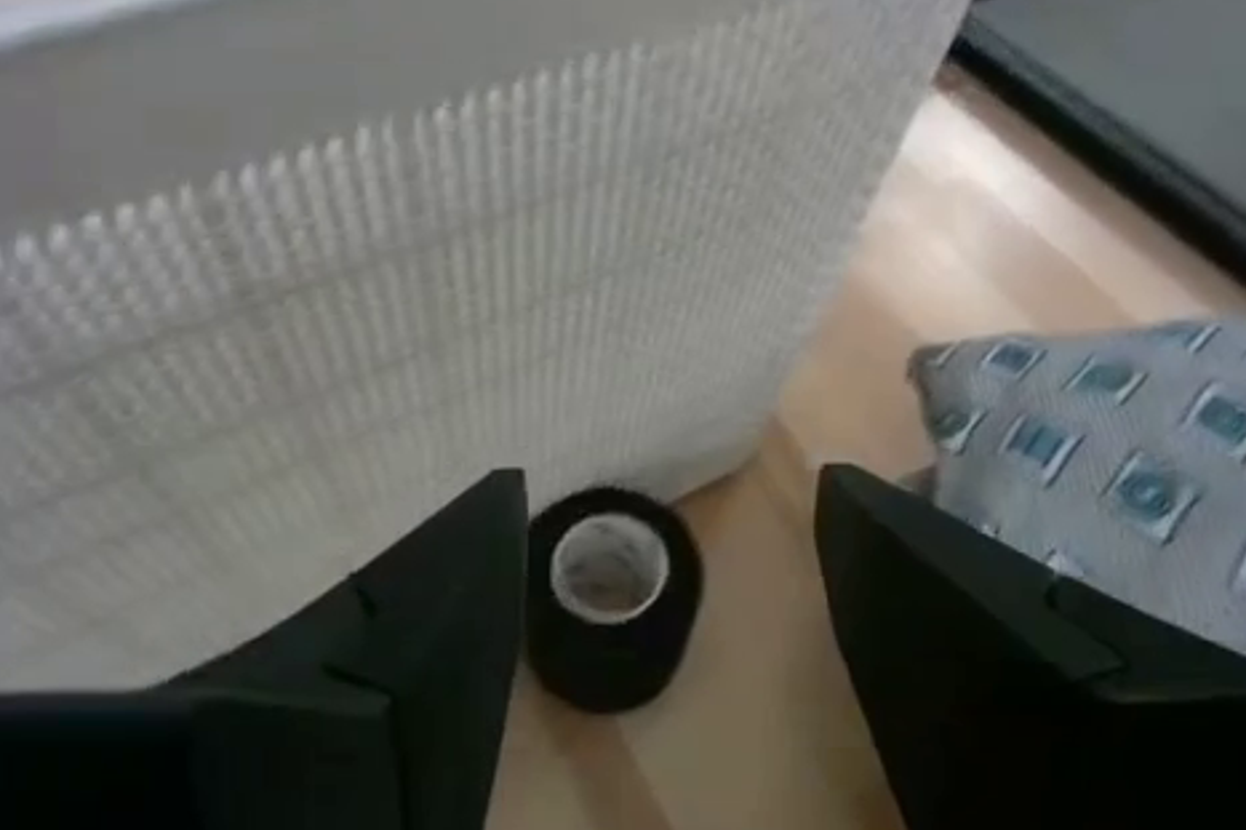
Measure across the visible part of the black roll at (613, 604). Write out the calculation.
Real size: about 6.4 cm
Edges: (613, 489), (613, 711)
Size in pixels = 711 - 489 = 222 px
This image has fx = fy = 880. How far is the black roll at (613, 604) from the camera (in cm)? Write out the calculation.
Distance = focal length * real size / size in pixels = 880 * 6.4 / 222 = 25.4 cm
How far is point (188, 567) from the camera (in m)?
0.18
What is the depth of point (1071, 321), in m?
0.36
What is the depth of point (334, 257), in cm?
13.5
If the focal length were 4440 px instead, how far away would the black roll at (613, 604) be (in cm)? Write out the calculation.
Distance = focal length * real size / size in pixels = 4440 * 6.4 / 222 = 128.0 cm
